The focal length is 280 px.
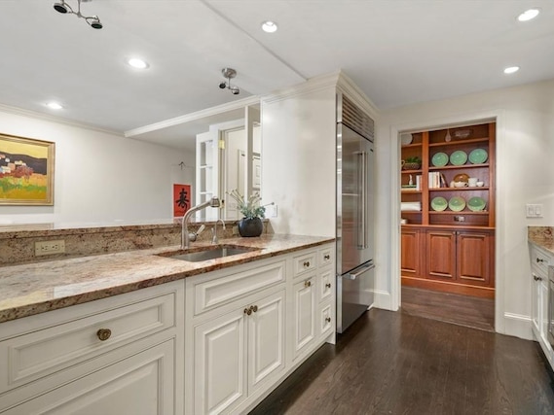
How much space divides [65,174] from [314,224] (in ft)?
12.2

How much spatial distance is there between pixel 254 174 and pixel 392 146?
161 centimetres

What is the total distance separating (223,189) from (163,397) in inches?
112

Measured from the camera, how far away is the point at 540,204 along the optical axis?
2.38 m

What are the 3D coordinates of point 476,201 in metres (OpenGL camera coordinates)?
(2.77, 0.08, -3.83)

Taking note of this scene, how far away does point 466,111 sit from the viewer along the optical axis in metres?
2.74

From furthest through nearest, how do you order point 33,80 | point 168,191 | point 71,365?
point 168,191, point 33,80, point 71,365

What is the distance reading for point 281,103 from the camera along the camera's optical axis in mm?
2734

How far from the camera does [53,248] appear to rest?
4.87 ft

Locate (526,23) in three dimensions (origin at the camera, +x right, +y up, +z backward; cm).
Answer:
(154, 114, -169)

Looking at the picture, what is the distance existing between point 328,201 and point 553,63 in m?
2.03

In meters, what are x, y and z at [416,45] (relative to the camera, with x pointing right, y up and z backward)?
(0.98, 1.14, -1.96)

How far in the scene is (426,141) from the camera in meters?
3.98

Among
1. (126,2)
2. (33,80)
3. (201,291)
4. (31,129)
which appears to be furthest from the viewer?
(31,129)

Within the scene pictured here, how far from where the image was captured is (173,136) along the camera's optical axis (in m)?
4.58

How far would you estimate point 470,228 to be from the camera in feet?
11.9

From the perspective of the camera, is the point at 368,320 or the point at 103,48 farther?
the point at 368,320

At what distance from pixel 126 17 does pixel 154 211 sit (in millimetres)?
3839

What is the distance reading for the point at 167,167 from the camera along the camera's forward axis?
5.31 metres

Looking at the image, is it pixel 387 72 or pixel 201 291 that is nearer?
pixel 201 291

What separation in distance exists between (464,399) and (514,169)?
199 centimetres

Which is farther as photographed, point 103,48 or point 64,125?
point 64,125

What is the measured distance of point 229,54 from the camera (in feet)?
6.89
